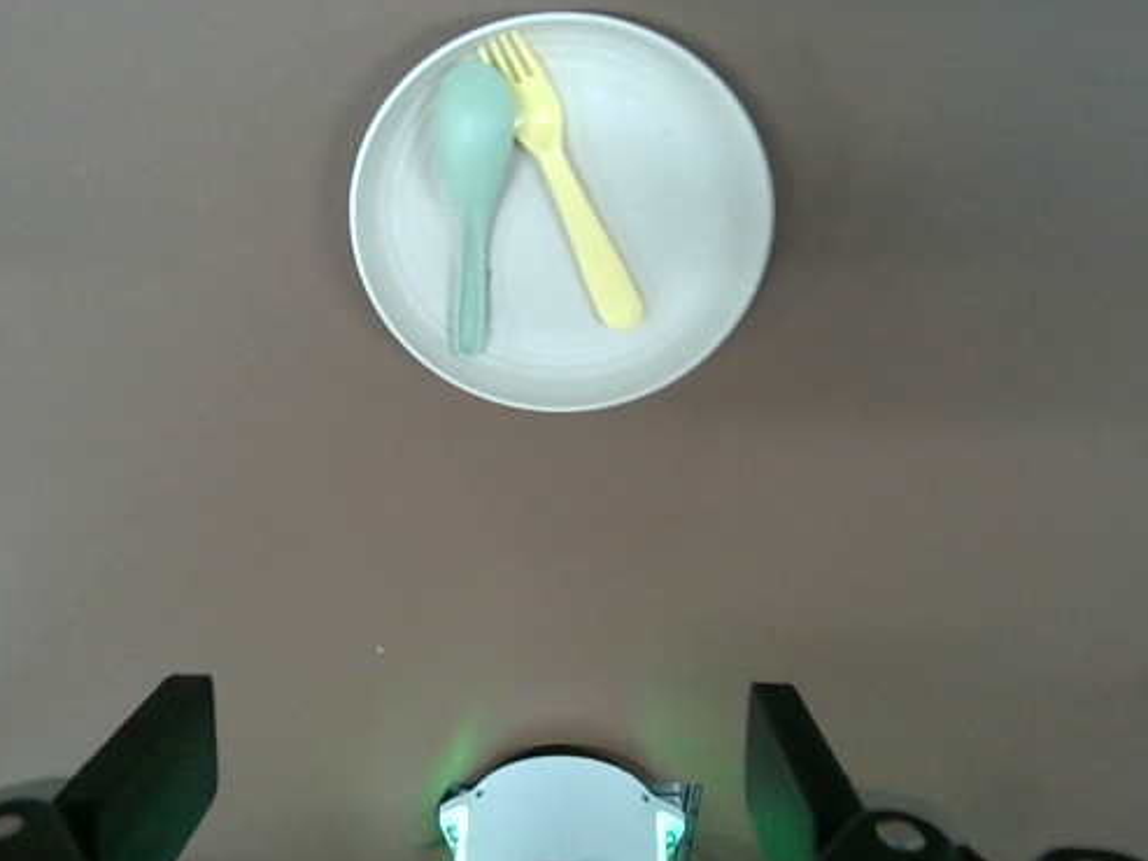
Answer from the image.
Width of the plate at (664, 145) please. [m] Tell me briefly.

I'd estimate 0.203 metres.

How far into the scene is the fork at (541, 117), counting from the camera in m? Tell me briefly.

Its depth is about 0.413 metres.

